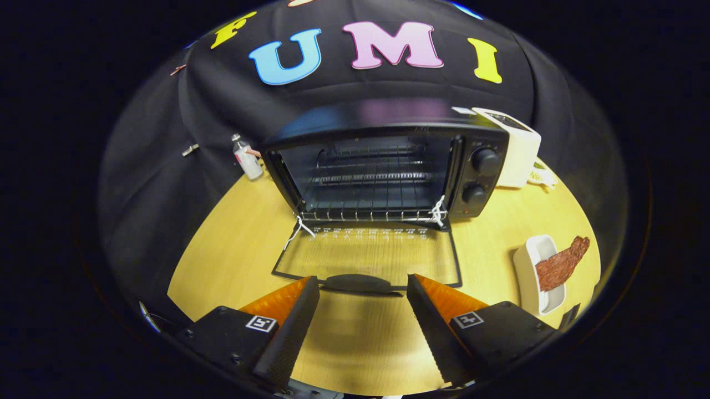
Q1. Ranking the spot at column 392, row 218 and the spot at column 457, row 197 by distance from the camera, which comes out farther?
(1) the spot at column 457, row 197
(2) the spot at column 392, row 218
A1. 2

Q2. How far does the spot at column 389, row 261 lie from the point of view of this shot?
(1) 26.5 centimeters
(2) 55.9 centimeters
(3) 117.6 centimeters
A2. 1

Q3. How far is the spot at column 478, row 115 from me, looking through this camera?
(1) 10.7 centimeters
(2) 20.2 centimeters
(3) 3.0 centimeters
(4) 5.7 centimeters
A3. 2

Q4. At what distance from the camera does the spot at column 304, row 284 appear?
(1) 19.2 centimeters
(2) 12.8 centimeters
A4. 2

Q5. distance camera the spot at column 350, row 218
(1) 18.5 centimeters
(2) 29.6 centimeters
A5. 2

